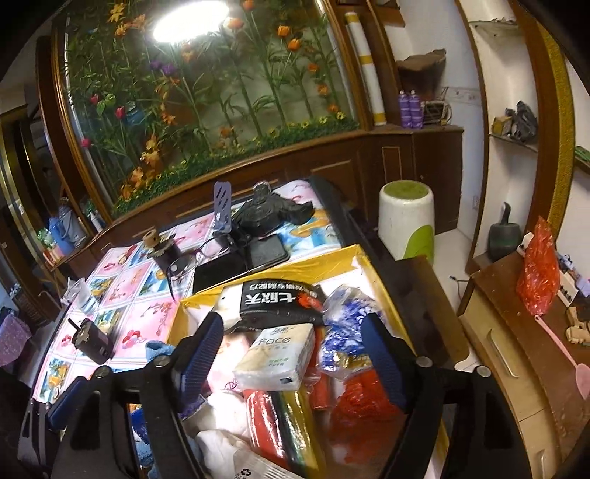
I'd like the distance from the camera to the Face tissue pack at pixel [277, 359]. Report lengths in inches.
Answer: 6 inches
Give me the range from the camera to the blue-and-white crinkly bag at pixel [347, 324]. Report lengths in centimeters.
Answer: 17 centimeters
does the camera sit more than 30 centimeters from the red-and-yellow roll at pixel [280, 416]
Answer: no
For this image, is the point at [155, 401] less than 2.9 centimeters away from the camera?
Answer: no
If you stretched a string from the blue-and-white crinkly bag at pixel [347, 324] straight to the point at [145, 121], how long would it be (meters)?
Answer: 1.48 meters
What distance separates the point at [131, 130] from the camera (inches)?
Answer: 38 inches
